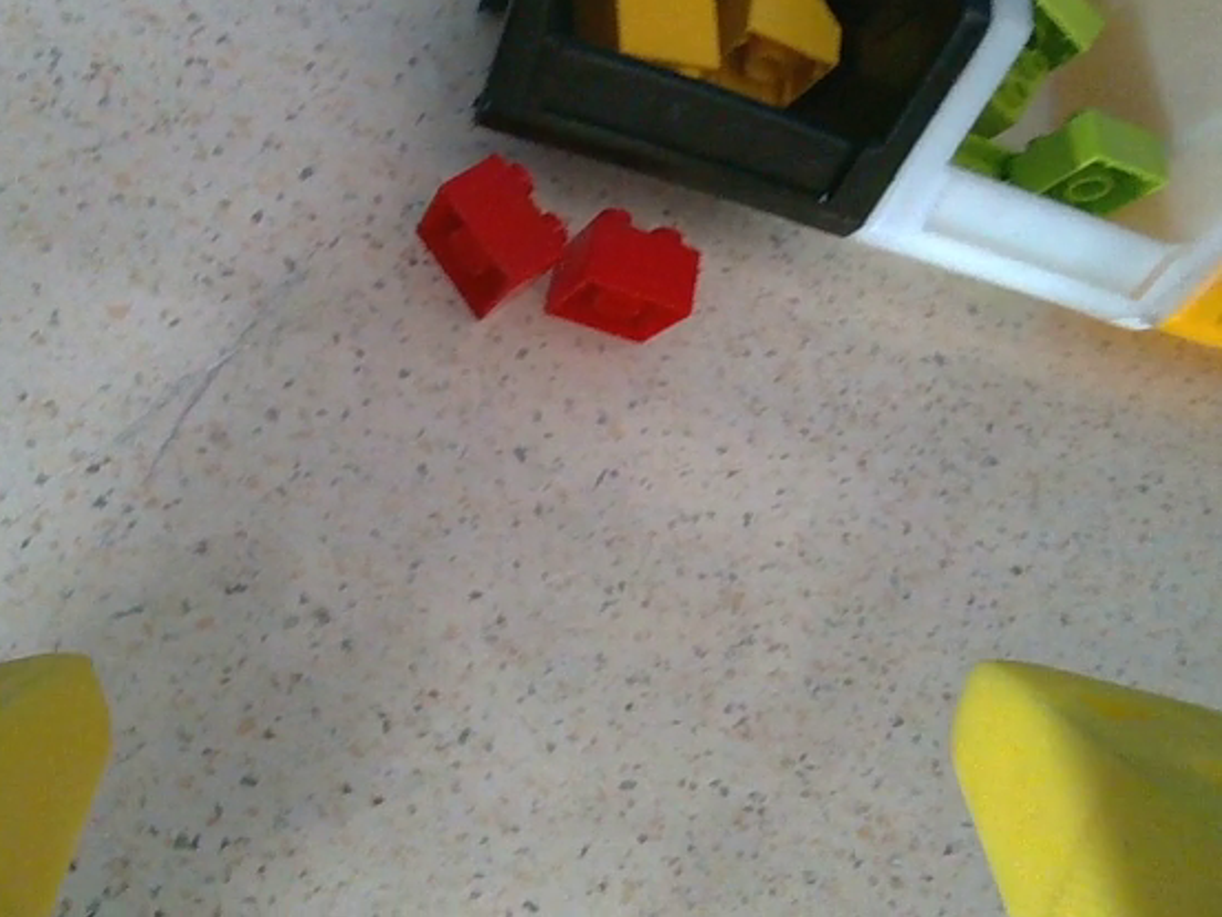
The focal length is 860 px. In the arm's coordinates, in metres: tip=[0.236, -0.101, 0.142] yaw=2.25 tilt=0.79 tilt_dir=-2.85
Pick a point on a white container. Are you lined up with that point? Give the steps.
White container: pixel (1130, 268)
Where the gripper would land if lowered vertically: (344, 645)
Error right in the image ≈ 0.237 m
Error up in the image ≈ 0.116 m
Image right, in the arm's axes = (cos(yaw), sin(yaw)) = (cos(2.25), sin(2.25)) = (-0.628, 0.778)
Image up, in the arm's axes = (-sin(yaw), cos(yaw)) = (-0.778, -0.628)
Move = error right × image right + error up × image up = 0.237 × (-0.628, 0.778) + 0.116 × (-0.778, -0.628) = (-0.239, 0.112) m
Target = tip + move = (0.236, -0.101) + (-0.239, 0.112) = (-0.003, 0.011) m
Length of the move = √((-0.239)² + 0.112²) = 0.264 m
Lined up (within 0.02 m)? 0.264 ≥ 0.02, so no
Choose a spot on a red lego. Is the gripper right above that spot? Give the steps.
Red lego: pixel (482, 228)
Where the gripper would land if lowered vertically: (344, 645)
Error right in the image ≈ 0.023 m
Error up in the image ≈ 0.101 m
Image right, in the arm's axes = (cos(yaw), sin(yaw)) = (cos(2.25), sin(2.25)) = (-0.628, 0.778)
Image up, in the arm's axes = (-sin(yaw), cos(yaw)) = (-0.778, -0.628)
Move = error right × image right + error up × image up = 0.023 × (-0.628, 0.778) + 0.101 × (-0.778, -0.628) = (-0.093, -0.046) m
Target = tip + move = (0.236, -0.101) + (-0.093, -0.046) = (0.143, -0.147) m
Length of the move = √((-0.093)² + (-0.046)²) = 0.104 m
Lined up (within 0.02 m)? 0.104 ≥ 0.02, so no
